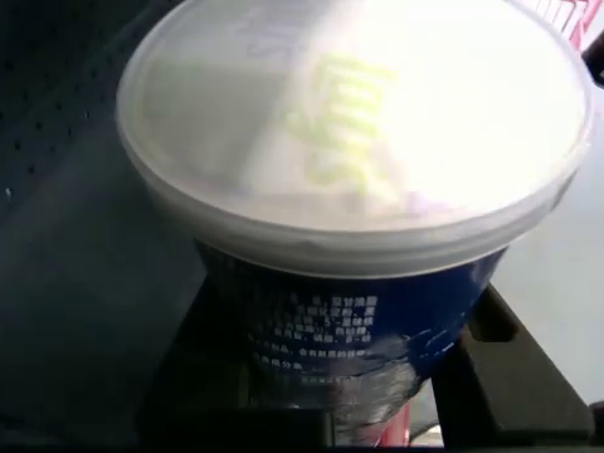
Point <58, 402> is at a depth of 23.2 cm.
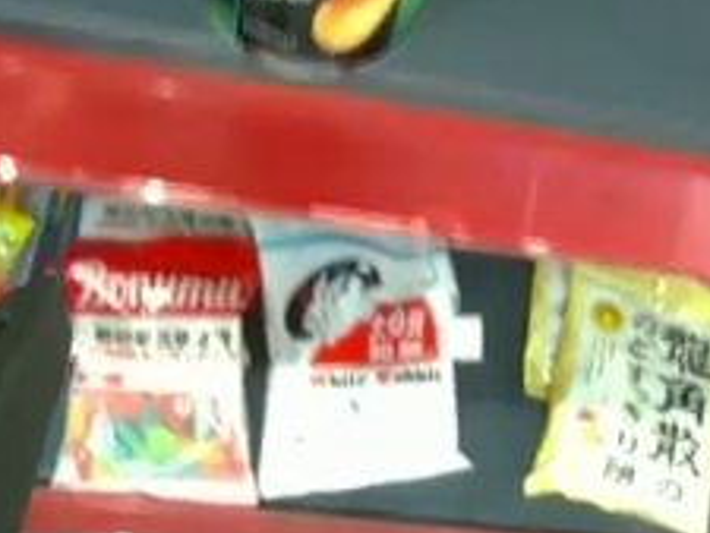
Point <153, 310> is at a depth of 66.0 cm.
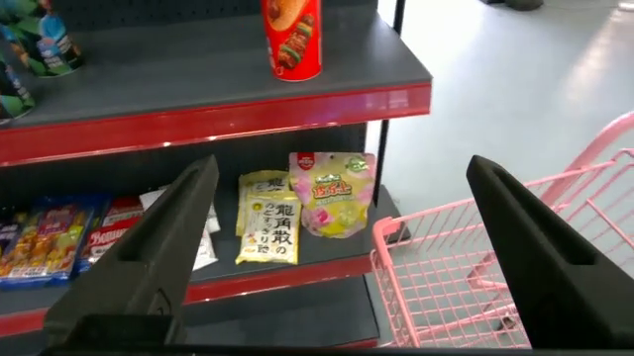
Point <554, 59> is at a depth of 212.9 cm.
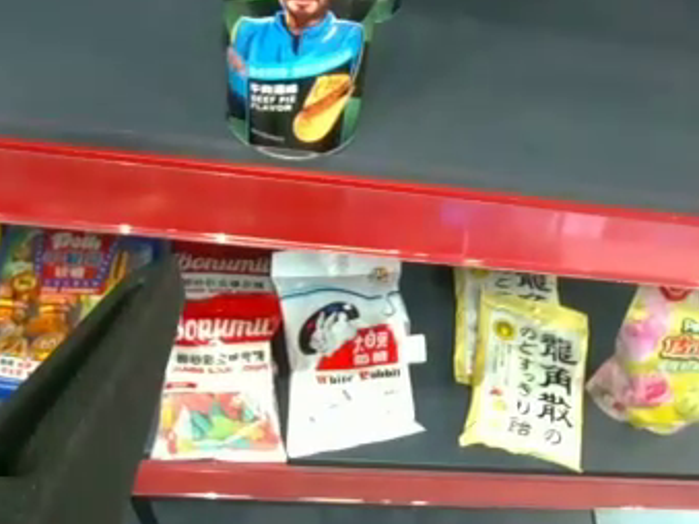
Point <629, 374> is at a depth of 67.8 cm.
